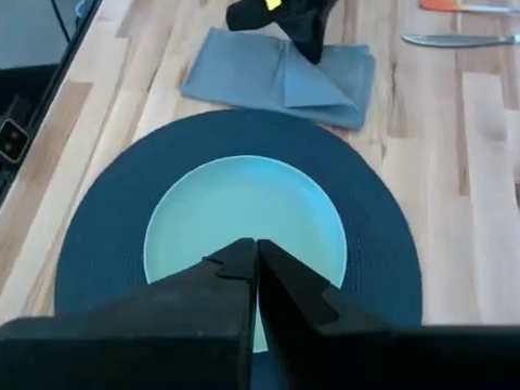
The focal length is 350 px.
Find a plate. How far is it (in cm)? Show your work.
Location: (243, 217)
Endpoints: (150, 218), (341, 222)
Size in pixels = sqrt((341 - 150)**2 + (222 - 218)**2) = 191 px
Real size ~ 19.6 cm
Depth = focal length * real size / size in pixels = 350 * 19.6 / 191 = 35.9 cm
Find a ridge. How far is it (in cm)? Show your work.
Location: (291, 66)
Endpoints: (197, 55), (372, 90)
Size in pixels = sqrt((372 - 197)**2 + (90 - 55)**2) = 178 px
Real size ~ 24.2 cm
Depth = focal length * real size / size in pixels = 350 * 24.2 / 178 = 47.6 cm
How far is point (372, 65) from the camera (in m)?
0.461
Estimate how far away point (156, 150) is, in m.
0.437
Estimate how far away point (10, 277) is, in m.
0.390
